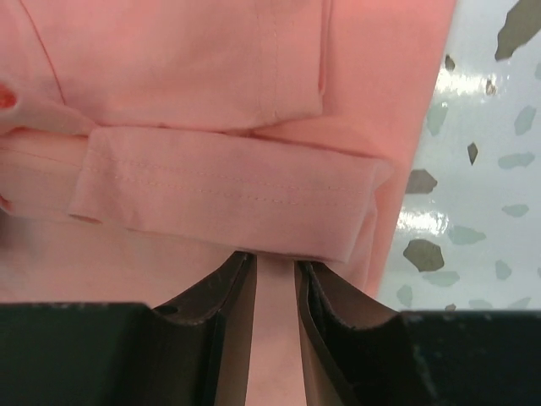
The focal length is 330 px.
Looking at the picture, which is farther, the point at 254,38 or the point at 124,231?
the point at 124,231

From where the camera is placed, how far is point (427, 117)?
0.461 feet

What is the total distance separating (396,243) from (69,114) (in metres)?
0.16

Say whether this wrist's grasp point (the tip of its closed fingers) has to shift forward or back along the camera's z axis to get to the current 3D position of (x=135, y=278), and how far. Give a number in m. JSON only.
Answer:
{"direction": "forward", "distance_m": 0.026}

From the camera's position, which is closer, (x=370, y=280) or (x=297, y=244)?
(x=297, y=244)

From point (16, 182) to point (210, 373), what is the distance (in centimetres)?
14.9

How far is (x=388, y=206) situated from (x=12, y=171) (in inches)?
6.78

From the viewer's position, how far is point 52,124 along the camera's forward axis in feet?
0.45

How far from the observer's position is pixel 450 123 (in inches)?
5.50

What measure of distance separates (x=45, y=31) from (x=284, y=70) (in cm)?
10.9

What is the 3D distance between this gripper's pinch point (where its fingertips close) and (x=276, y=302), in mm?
33

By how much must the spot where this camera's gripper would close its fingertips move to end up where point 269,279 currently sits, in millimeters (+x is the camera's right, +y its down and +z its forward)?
(-3, 17, 13)

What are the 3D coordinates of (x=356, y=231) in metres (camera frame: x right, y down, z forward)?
(0.032, 0.009, 0.134)

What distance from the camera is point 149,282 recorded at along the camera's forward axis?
176 mm

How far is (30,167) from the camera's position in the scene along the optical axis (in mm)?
150

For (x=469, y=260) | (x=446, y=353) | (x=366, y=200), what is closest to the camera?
(x=446, y=353)

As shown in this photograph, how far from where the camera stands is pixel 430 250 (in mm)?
161

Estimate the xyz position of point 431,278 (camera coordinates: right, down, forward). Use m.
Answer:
(0.078, 0.035, 0.167)

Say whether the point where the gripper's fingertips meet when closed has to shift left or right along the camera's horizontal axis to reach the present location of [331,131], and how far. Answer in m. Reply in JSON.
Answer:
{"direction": "right", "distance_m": 0.025}

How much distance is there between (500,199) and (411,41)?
8.0 centimetres

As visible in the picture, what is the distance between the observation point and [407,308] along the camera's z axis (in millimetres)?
174

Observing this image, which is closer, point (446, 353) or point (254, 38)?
point (446, 353)

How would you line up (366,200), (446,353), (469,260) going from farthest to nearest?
(469,260) > (366,200) > (446,353)

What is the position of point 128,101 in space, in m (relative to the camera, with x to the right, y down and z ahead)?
(-0.067, -0.048, 0.149)

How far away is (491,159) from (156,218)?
0.15 metres

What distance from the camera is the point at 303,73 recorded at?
135 mm

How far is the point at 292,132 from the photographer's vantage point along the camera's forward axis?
5.86 inches
